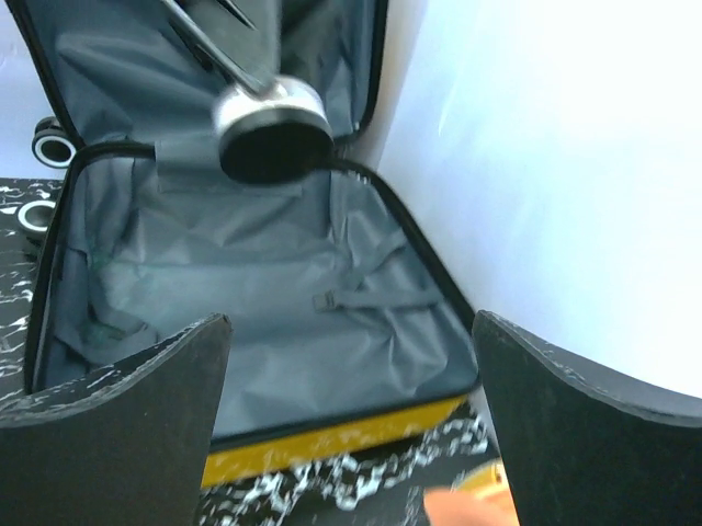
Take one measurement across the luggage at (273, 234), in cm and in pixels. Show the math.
Physical span ≈ 41.9 cm
Edge pixels: (43, 246), (416, 227)
Apparent span = sqrt((416 - 43)^2 + (246 - 227)^2) = 373 px
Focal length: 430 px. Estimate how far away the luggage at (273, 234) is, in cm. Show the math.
Depth = focal length * physical span / apparent span = 430 * 41.9 / 373 = 48.3 cm
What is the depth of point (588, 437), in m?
0.08
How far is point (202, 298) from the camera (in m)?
0.52
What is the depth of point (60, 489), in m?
0.07
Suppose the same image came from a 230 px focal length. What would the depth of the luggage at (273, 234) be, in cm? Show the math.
Depth = focal length * physical span / apparent span = 230 * 41.9 / 373 = 25.8 cm
